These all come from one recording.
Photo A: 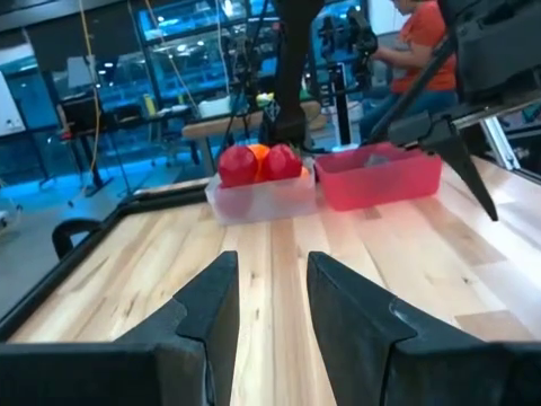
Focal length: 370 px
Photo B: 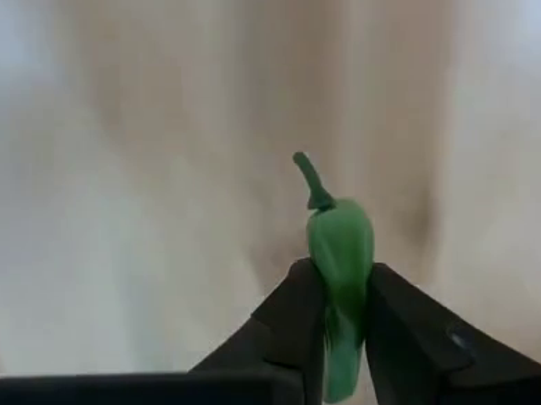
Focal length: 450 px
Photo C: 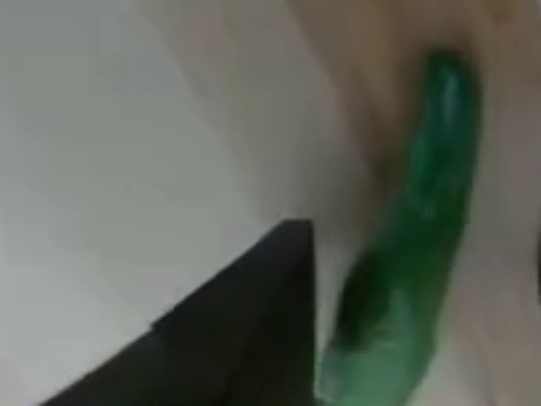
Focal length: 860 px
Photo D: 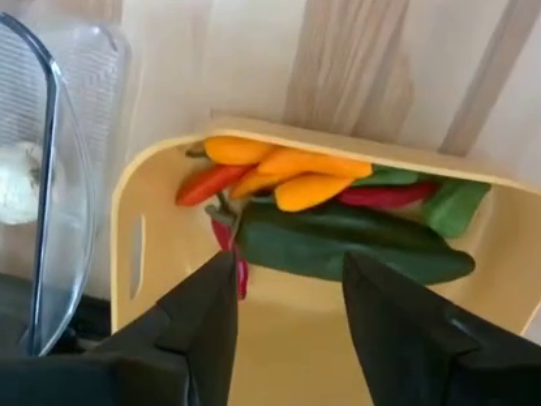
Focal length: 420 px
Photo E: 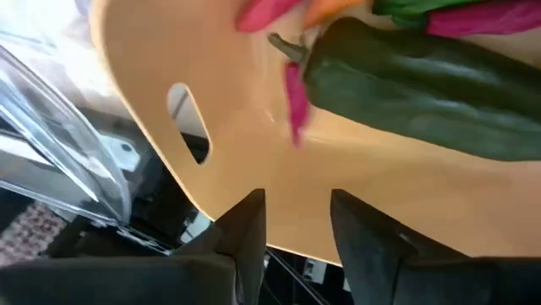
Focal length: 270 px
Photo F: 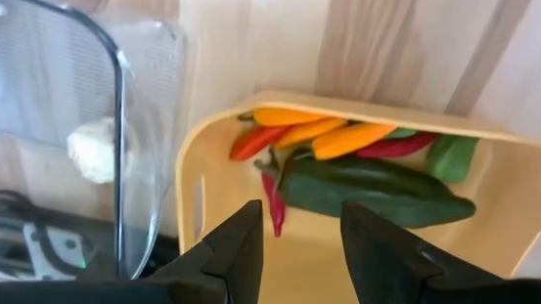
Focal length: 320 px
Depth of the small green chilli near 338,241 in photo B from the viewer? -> about 98 millimetres
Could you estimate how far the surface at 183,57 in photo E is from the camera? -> about 108 millimetres
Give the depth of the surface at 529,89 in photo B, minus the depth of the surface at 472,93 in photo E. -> 71 millimetres
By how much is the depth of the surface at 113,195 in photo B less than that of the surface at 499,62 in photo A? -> 90 millimetres
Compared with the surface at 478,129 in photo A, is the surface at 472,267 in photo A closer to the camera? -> yes
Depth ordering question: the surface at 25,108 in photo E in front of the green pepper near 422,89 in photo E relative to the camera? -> yes
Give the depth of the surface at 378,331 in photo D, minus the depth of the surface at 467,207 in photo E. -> -73 millimetres
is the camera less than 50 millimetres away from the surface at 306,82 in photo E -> no
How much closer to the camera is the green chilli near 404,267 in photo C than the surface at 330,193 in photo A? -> 496 millimetres
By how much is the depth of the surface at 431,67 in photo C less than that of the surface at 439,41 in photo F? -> 96 millimetres
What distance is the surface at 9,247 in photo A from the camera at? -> about 3031 millimetres
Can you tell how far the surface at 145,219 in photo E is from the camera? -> about 212 millimetres
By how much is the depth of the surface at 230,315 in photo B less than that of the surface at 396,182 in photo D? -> 52 millimetres
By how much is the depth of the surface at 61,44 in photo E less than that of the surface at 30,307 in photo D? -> 67 millimetres
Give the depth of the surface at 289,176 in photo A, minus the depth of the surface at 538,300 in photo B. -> 375 millimetres
